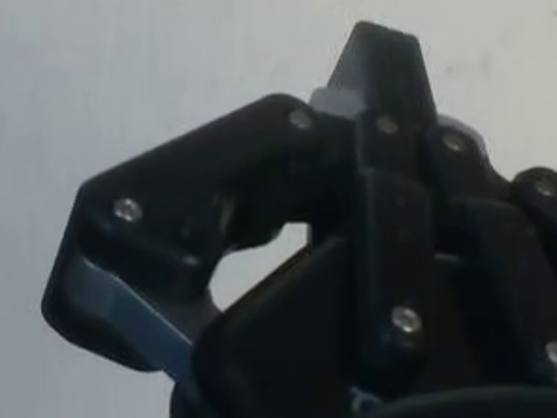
Along the camera's viewing axis, pixel <121, 379> is 623 millimeters out.
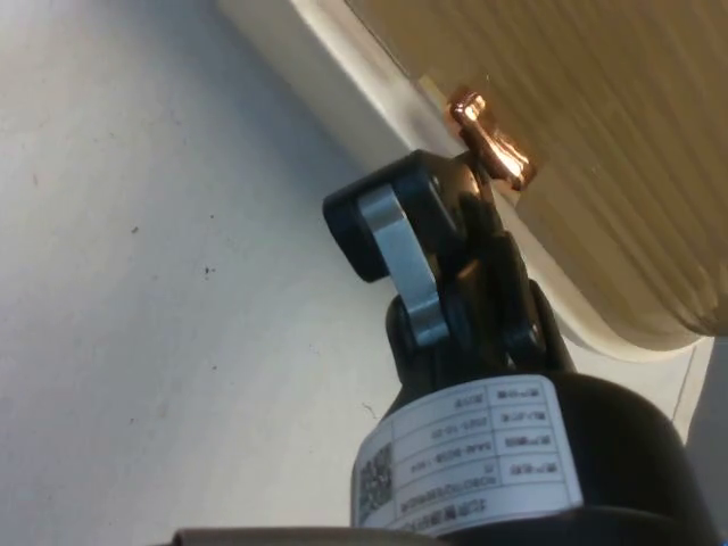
Along the camera's viewing axis, pixel <298, 381> is 432 millimeters out.
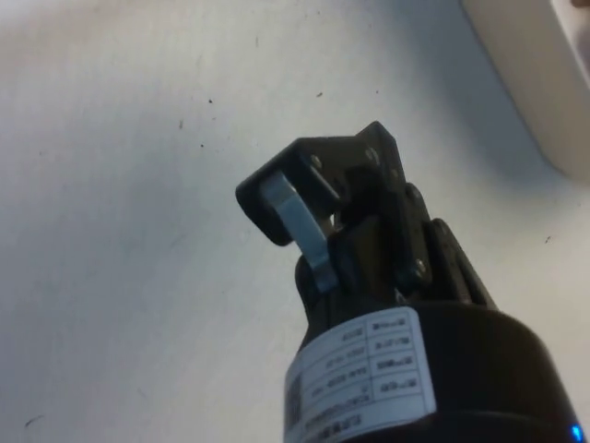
Along the camera's viewing axis, pixel <480, 137> is 417 millimeters out.
